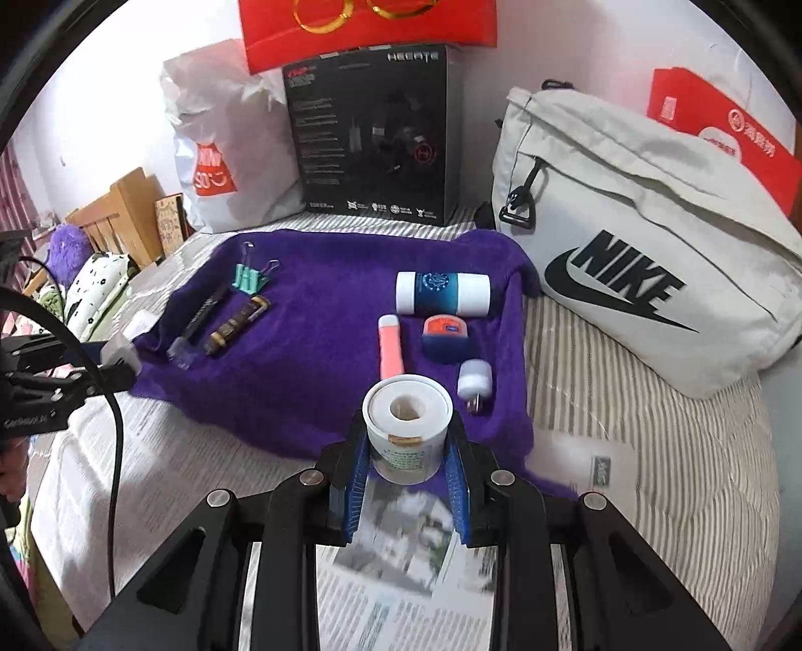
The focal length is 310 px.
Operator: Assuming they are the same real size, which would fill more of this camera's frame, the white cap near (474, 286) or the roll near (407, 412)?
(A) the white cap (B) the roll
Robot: B
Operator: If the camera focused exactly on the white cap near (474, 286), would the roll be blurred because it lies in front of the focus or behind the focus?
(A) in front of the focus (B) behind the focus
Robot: A
